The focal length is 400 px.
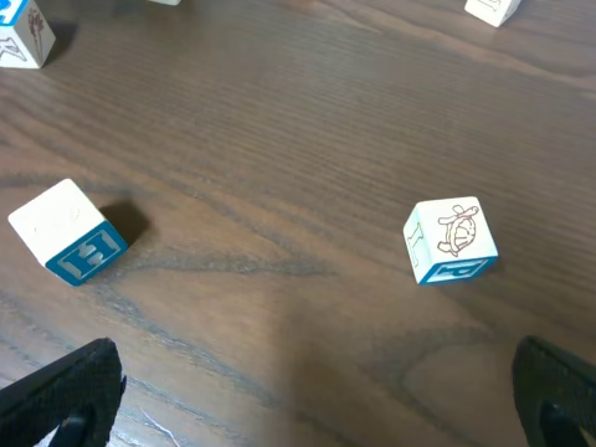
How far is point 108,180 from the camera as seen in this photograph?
21.8 cm

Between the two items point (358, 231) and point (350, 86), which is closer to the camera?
point (358, 231)

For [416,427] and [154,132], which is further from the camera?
[154,132]

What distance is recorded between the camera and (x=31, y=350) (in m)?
0.178

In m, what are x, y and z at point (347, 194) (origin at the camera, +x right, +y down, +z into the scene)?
(0.026, -0.016, 0.216)

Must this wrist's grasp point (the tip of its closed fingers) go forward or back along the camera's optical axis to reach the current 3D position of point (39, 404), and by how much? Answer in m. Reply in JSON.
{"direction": "back", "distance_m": 0.020}

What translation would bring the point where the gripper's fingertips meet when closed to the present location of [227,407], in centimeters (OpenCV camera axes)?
(-3.2, 4.2, 7.3)

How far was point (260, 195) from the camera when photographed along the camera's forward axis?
0.215 metres

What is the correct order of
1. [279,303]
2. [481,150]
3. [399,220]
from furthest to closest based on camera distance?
[481,150] > [399,220] > [279,303]

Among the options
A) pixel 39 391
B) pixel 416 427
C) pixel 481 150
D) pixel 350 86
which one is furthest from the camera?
pixel 350 86

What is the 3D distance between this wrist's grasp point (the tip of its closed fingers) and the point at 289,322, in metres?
0.091

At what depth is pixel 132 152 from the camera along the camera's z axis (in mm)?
227

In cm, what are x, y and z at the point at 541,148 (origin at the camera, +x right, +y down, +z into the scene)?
(14.5, -4.5, 23.2)

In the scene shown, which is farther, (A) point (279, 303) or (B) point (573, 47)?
(B) point (573, 47)

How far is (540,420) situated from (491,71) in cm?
24.4

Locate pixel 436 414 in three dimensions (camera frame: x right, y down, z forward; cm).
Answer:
(5.8, 8.0, 16.7)

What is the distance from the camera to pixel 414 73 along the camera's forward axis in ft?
0.849

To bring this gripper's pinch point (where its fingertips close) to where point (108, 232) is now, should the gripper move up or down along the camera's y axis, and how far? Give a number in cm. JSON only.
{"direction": "up", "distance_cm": 3.0}

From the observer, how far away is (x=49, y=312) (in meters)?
0.186

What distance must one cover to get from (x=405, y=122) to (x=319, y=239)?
3.71 inches

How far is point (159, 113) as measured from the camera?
0.240 m

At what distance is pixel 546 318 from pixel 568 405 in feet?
0.453

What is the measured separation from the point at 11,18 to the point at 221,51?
0.116 metres

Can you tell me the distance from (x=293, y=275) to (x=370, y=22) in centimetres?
19.5

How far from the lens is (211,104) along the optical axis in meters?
0.243

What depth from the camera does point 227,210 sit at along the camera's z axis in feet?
0.690
